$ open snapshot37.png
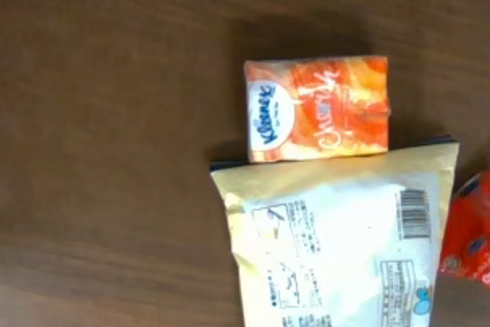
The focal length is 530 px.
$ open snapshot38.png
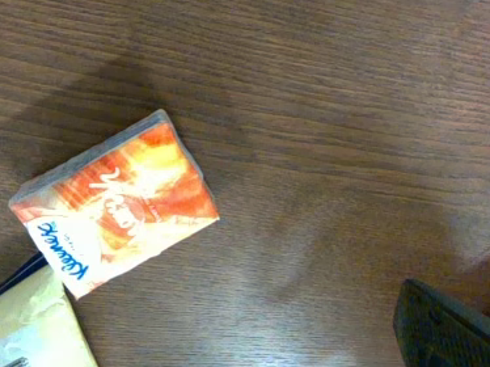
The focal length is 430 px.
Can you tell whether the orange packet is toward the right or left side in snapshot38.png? left
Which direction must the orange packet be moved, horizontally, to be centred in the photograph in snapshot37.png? left
